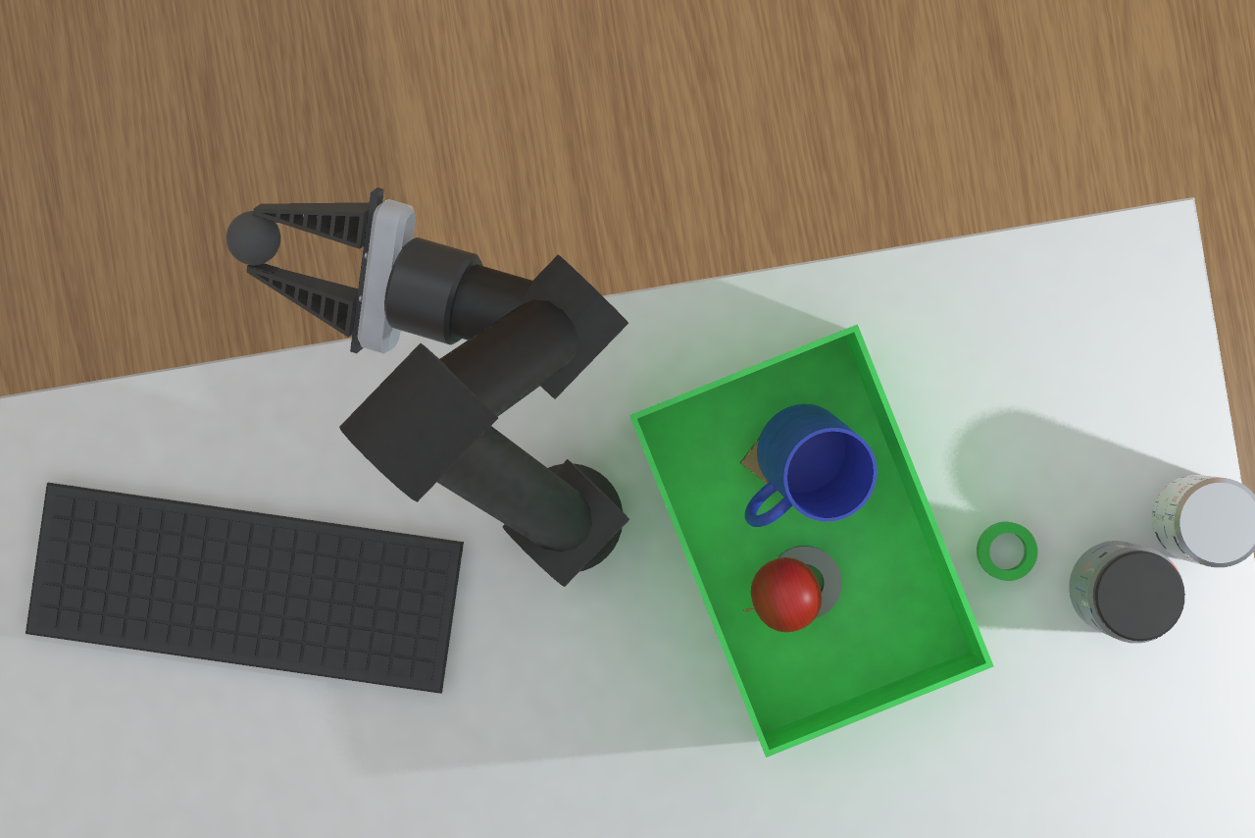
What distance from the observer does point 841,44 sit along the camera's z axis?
133.56 inches

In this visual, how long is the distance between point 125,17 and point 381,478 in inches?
42.98

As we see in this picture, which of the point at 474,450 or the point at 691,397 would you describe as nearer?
the point at 474,450

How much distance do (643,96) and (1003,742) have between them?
3.742 ft

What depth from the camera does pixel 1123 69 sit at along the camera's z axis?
3392mm

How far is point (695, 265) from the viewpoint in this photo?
133.58 inches

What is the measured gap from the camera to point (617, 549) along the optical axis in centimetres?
250.5

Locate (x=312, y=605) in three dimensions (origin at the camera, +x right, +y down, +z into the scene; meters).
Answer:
(-0.268, 0.159, 2.488)

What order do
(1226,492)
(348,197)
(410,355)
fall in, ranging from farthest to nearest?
(348,197), (1226,492), (410,355)

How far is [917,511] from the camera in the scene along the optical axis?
2468 millimetres

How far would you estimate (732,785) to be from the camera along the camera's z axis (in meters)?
2.505

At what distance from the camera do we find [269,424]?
8.217 ft

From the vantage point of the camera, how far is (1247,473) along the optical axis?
3.393 m

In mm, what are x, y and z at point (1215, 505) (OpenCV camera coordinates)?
(481, 71, 2395)

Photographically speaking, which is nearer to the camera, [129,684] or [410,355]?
[410,355]

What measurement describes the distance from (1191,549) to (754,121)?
1140 mm

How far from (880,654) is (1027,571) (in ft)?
0.468
